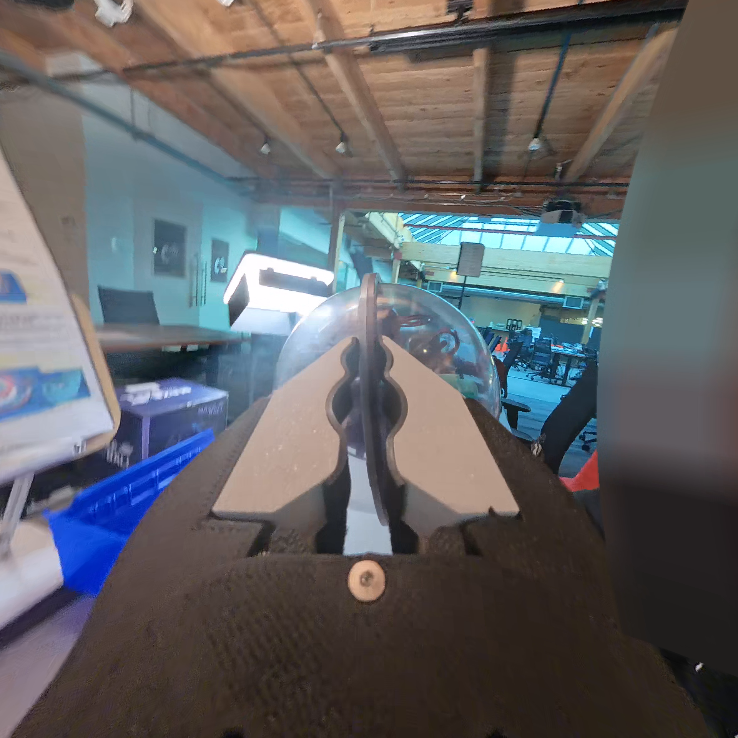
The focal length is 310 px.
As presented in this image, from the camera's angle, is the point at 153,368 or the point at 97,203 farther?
the point at 97,203

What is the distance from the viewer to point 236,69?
10.510 feet

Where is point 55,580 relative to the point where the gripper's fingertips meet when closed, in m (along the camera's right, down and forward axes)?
(-0.381, 0.272, 0.224)

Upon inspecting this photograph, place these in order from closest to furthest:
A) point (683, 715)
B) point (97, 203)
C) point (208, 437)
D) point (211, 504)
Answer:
point (683, 715) < point (211, 504) < point (208, 437) < point (97, 203)

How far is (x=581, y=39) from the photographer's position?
248.7 centimetres

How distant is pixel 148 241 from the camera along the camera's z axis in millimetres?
4478

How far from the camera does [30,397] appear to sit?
363 mm

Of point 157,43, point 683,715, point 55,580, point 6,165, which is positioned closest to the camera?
point 683,715

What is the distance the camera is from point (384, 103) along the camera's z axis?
3574 millimetres

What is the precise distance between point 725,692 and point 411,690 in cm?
39.6

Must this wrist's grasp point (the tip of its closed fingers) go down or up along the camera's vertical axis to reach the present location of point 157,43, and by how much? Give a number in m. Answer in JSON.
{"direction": "up", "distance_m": 3.301}

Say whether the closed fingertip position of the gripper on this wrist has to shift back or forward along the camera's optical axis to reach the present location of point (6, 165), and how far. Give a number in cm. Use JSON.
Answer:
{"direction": "forward", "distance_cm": 25.9}

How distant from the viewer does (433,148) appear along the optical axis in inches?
173.19

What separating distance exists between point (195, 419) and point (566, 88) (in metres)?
4.313

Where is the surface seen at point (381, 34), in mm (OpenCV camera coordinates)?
(89, -2383, 2206)

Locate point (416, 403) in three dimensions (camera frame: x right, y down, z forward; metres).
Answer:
(0.014, 0.011, 0.094)

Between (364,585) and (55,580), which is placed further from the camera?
(55,580)

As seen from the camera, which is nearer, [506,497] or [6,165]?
[506,497]

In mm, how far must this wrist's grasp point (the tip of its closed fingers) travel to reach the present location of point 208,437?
566

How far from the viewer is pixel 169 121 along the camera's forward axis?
14.346 ft

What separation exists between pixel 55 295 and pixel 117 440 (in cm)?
24.8

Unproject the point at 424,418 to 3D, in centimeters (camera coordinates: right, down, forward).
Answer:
(1.6, 1.4, 8.8)

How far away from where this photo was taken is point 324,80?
132.12 inches

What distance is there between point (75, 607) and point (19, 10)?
5.511 metres

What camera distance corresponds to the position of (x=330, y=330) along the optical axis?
0.162 m

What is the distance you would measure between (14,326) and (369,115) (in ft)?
13.966

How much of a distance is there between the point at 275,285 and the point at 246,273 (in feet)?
0.265
